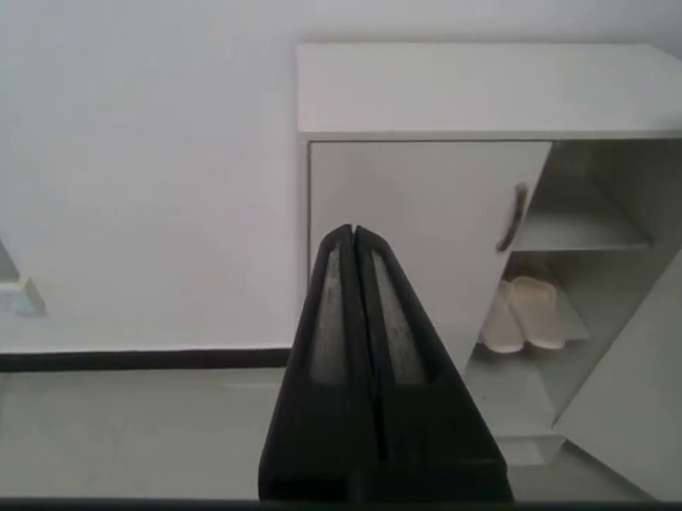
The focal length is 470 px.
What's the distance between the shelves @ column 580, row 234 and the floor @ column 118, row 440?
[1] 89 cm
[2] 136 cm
[1] 89 cm
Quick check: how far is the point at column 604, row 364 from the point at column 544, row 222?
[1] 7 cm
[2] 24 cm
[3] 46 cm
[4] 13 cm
[2] 24 cm
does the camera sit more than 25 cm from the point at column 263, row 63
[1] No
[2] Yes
[2] Yes
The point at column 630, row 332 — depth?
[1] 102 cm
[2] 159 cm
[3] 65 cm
[3] 65 cm
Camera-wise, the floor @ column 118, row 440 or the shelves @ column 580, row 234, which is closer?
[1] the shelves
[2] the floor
[1] the shelves
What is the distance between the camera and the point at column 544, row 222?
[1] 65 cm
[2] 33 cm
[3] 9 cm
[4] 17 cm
[1] 65 cm
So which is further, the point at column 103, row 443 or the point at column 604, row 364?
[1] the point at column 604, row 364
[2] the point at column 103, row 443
[2] the point at column 103, row 443
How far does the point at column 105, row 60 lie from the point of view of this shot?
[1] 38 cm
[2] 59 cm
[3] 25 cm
[2] 59 cm
